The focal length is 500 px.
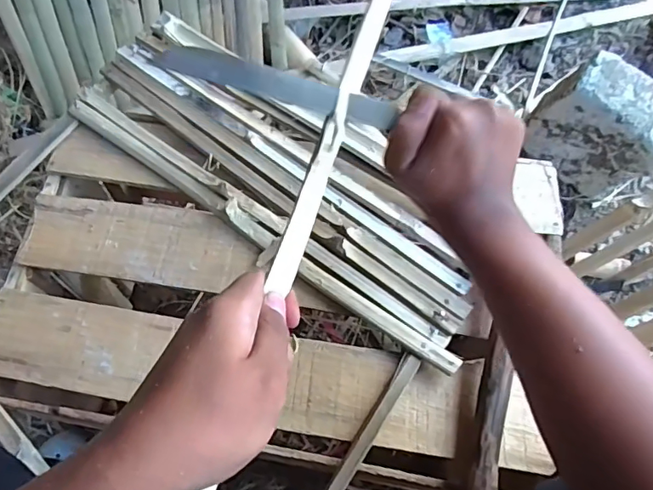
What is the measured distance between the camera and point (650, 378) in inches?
12.87

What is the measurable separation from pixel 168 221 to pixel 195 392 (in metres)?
0.36

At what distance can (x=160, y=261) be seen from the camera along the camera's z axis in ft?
1.71

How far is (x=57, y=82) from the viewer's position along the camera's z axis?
0.86m

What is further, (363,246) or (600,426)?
(363,246)

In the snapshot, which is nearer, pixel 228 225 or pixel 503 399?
pixel 503 399

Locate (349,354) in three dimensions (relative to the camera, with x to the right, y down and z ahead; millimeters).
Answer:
(20, 110, 507)

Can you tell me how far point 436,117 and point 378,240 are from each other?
8.04 inches

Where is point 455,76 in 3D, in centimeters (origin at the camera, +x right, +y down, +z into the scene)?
(24.9, -33.7, 105.3)

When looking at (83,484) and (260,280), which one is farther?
(260,280)

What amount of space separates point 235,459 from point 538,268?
0.791 ft

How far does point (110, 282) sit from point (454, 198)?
1.862 ft

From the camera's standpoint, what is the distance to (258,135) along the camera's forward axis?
0.59 m

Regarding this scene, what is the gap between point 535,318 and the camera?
352 millimetres

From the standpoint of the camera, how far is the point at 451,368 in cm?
48.9

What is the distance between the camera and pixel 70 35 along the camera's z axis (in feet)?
2.69

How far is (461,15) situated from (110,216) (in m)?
0.88

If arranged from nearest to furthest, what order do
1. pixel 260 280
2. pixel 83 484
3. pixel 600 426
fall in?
pixel 83 484
pixel 260 280
pixel 600 426

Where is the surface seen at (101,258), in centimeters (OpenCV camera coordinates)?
(-24.9, 1.4, 51.6)

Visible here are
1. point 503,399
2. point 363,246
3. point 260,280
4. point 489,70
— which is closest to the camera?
point 260,280

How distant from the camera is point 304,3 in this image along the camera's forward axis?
1.08m

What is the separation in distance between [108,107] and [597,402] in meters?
0.57

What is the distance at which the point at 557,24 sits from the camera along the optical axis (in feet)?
3.60
